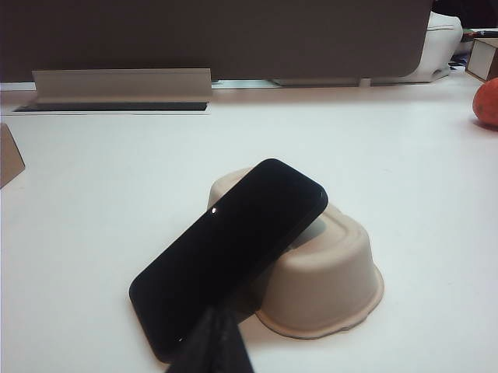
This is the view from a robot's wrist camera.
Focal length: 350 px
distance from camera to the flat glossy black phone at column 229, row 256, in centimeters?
about 25.2 cm
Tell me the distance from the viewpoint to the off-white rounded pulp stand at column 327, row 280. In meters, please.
about 0.247 m
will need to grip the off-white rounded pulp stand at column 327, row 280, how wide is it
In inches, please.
about 3.8 in
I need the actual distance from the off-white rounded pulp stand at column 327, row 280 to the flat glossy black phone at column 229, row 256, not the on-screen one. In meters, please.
about 0.070 m
